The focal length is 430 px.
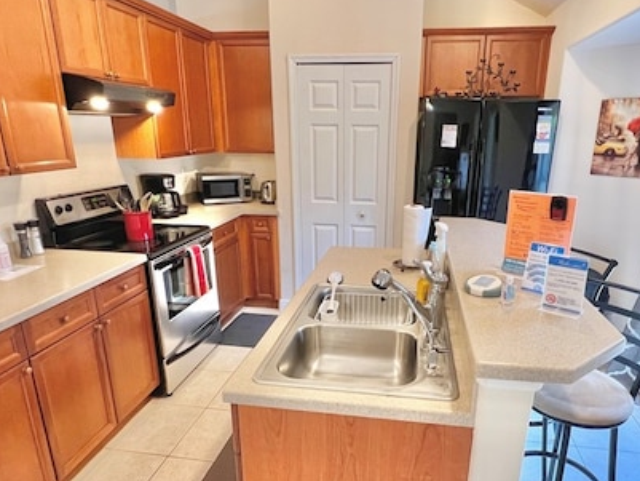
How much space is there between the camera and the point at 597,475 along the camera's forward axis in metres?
1.94

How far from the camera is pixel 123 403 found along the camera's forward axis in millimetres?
2384

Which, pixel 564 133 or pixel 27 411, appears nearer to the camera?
pixel 27 411

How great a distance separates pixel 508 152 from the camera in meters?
3.12

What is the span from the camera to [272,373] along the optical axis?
123cm

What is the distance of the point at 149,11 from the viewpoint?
10.2ft

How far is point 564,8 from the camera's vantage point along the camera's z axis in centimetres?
315

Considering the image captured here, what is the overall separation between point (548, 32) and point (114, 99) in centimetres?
323

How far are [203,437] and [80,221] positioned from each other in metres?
1.52

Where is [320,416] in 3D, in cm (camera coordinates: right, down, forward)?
(0, 47, 111)

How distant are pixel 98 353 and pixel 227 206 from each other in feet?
6.62

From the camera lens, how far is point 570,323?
110 centimetres

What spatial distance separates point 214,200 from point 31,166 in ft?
6.10

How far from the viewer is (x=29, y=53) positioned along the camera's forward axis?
225 centimetres

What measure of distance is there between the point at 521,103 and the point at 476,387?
2694mm

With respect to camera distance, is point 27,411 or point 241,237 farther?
point 241,237

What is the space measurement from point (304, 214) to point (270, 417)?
276 cm

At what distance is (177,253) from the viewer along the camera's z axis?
2.79m

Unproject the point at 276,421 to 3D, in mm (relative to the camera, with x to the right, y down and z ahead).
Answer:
(-113, 492, 1145)

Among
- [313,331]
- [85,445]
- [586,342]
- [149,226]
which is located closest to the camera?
[586,342]

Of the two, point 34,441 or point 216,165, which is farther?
point 216,165

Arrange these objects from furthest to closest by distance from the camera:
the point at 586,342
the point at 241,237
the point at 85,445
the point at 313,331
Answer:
the point at 241,237 > the point at 85,445 > the point at 313,331 > the point at 586,342

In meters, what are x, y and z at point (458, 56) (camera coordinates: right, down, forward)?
(1.17, -1.52, 3.63)
